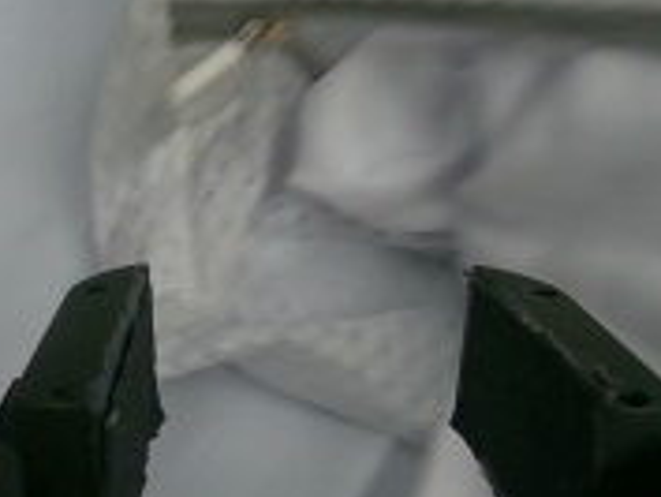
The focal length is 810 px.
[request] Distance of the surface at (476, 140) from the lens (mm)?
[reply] 200 mm
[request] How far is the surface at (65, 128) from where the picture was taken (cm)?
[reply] 18.7 cm
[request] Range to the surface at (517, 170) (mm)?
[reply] 199 mm
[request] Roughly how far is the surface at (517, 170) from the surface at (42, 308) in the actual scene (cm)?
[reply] 11.4 cm
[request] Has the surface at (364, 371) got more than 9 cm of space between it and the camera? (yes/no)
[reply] Yes
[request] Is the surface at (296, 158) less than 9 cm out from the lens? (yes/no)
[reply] No
